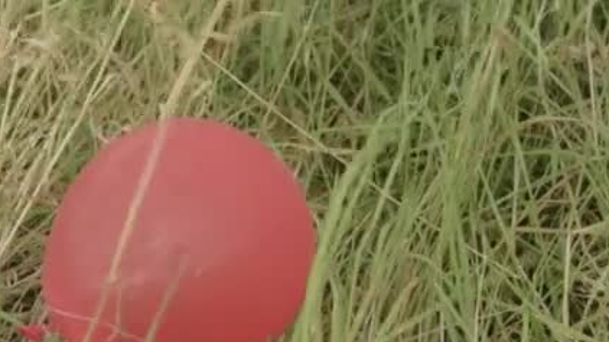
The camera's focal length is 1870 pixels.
Prompt: What is the distance between the camera and the inflated balloon @ (176, 250), in m? No need to be exact.
Response: 1.6 metres

